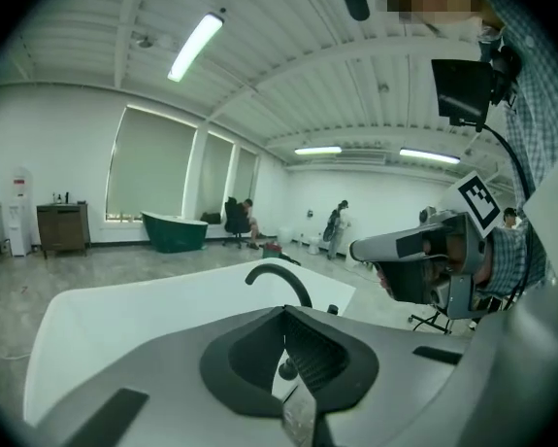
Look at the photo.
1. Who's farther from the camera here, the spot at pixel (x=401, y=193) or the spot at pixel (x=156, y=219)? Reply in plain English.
The spot at pixel (x=401, y=193) is farther.
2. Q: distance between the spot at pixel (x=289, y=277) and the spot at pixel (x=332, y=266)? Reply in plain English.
About 3.14 m, straight-line.
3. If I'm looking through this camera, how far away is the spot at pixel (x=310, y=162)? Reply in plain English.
Maybe 4.49 m.
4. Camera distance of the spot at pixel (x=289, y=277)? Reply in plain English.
Around 0.30 m.
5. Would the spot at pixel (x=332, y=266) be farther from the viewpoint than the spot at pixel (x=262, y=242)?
No.
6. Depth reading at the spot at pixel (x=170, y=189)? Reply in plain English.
Somewhere near 2.70 m.
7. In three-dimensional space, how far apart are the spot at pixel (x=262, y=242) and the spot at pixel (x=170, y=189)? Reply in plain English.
I get 2.63 m.
